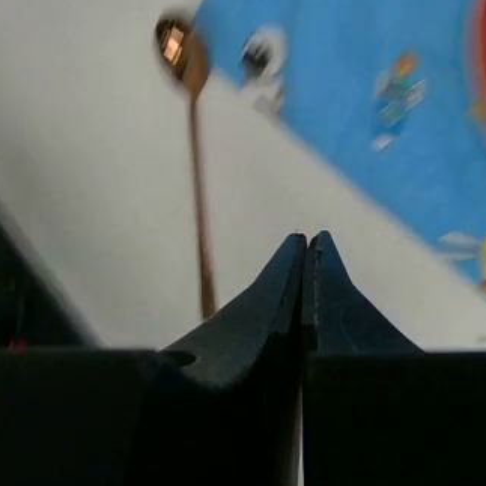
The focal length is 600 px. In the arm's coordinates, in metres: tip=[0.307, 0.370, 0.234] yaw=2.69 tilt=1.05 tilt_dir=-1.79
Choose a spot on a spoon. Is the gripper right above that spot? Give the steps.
Spoon: at (194, 164)
Where the gripper would land: (460, 245)
Error right in the picture ~ -0.176 m
Error up in the picture ~ 0.056 m
Picture right, in the arm's axes = (cos(yaw), sin(yaw)) = (cos(2.69), sin(2.69)) = (-0.900, 0.436)
Picture up, in the arm's axes = (-sin(yaw), cos(yaw)) = (-0.436, -0.900)
Move = error right * picture right + error up * picture up = -0.176 * (-0.900, 0.436) + 0.056 * (-0.436, -0.900) = (0.134, -0.127) m
New position = tip + move = (0.307, 0.370) + (0.134, -0.127) = (0.441, 0.243) m
Distance to move = sqrt(0.134**2 + (-0.127)**2) = 0.185 m
Lined up (within 0.02 m)? 0.185 >= 0.02, so no
